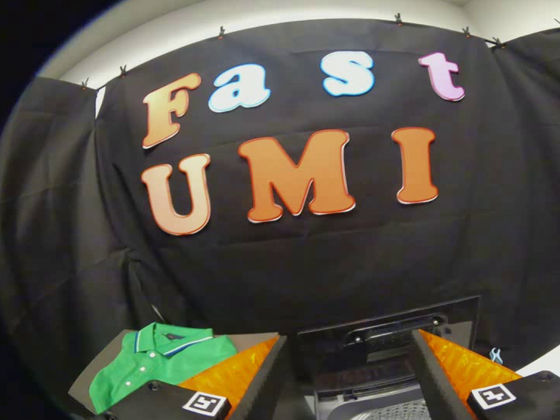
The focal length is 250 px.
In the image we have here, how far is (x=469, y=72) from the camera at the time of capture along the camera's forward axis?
0.77 m

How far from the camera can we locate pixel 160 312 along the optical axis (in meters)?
1.11

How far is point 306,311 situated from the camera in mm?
962

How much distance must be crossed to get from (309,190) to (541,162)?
41.40 inches

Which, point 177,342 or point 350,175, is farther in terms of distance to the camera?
point 350,175

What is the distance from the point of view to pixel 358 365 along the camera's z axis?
39.9 centimetres

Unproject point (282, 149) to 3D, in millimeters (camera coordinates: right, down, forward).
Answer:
(1, -256, 924)

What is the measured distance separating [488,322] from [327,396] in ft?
3.13

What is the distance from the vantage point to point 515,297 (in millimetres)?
719

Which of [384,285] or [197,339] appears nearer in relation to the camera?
[197,339]

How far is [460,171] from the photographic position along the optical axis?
0.82 meters

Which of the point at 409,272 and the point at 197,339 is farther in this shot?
the point at 409,272

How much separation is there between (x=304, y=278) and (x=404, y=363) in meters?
0.59

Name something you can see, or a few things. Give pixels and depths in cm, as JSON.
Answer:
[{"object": "green shirt", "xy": [155, 367], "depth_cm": 34.2}]

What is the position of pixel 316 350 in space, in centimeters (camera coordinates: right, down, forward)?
(5.4, 29.9, 40.5)

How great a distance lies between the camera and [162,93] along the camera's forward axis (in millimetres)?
984

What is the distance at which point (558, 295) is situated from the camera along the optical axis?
1.744 feet

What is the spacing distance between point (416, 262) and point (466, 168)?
19.67 inches
